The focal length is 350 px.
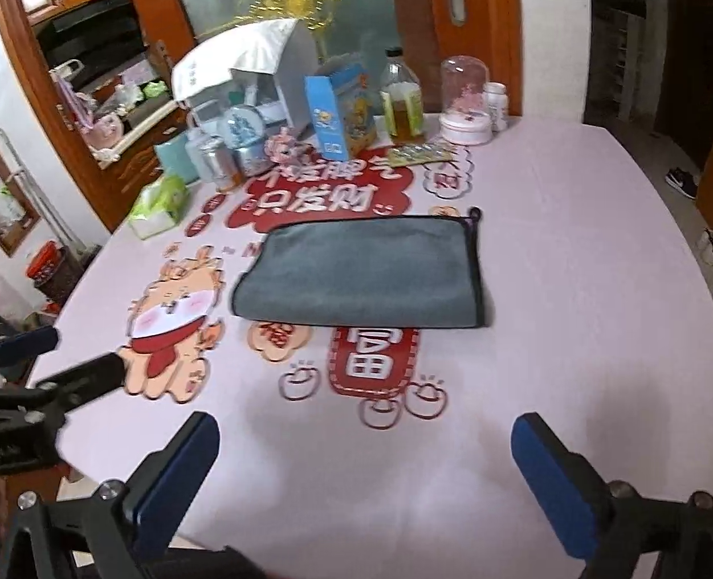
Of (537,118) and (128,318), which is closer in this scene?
(128,318)

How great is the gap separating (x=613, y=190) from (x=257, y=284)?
1.958ft

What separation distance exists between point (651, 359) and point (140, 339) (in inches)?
26.75

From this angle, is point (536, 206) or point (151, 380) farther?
point (536, 206)

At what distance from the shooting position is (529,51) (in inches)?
22.34

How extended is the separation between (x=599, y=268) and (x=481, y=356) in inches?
8.53

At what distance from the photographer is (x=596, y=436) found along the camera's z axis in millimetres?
252

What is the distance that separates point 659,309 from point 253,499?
514mm

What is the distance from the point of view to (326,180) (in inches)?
24.21

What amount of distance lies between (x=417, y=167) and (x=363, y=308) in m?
0.33

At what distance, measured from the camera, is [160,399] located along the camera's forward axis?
377 mm

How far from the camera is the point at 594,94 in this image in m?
2.20

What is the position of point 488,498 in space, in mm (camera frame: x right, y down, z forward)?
(113, 179, 245)

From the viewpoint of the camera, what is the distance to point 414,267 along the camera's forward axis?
1.359 ft

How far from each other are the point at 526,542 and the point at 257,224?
57.1 cm

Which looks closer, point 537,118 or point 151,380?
point 151,380

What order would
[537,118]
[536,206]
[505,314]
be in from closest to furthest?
[505,314], [536,206], [537,118]

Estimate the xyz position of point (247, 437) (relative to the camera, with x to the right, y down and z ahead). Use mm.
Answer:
(-115, 152, 328)

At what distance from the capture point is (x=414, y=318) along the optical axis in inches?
14.32

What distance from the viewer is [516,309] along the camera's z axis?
0.36m

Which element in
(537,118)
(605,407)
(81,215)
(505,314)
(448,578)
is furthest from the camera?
(81,215)

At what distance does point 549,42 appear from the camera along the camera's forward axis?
1.751ft

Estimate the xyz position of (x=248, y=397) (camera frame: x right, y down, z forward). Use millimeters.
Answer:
(-119, 117, 359)
